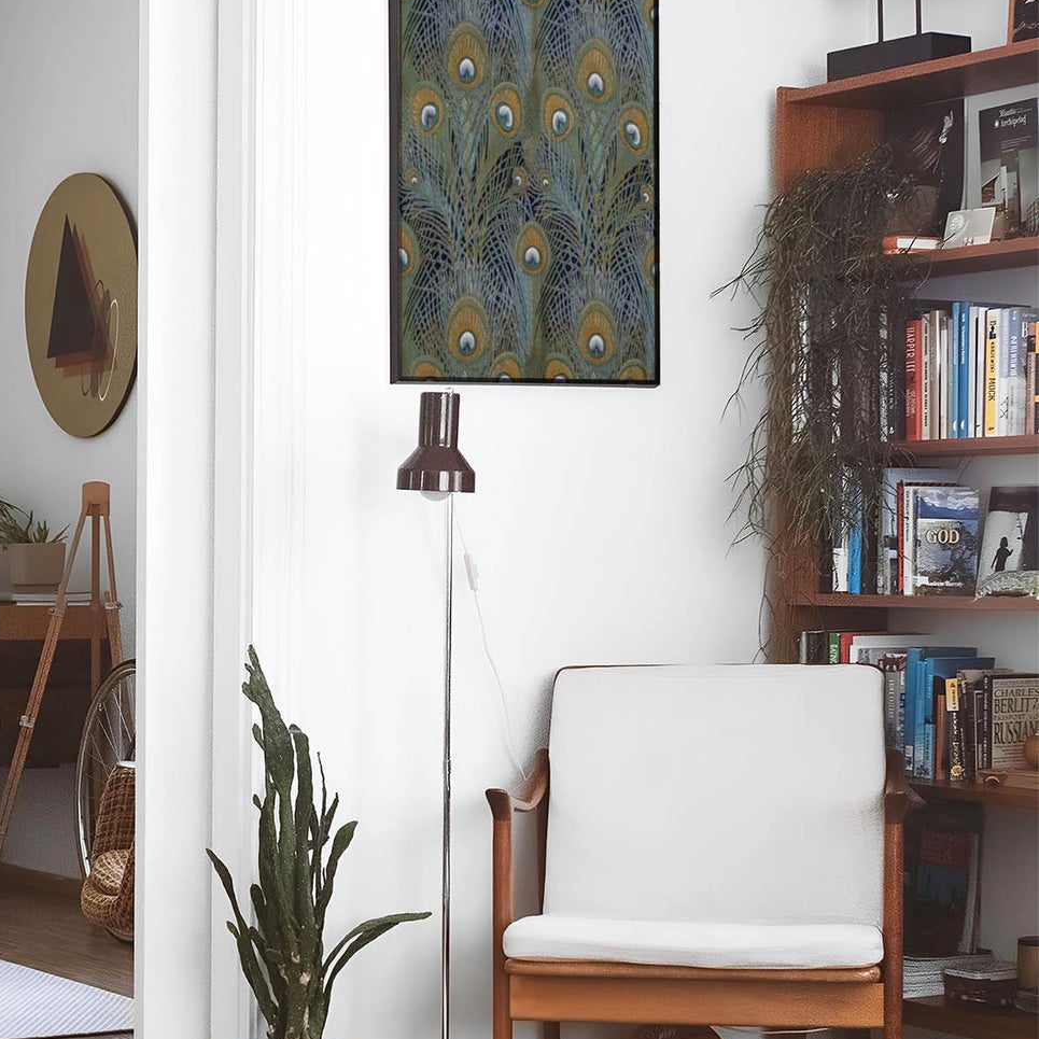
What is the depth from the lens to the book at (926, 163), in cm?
406.6
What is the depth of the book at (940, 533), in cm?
393.0
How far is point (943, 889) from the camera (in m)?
4.016
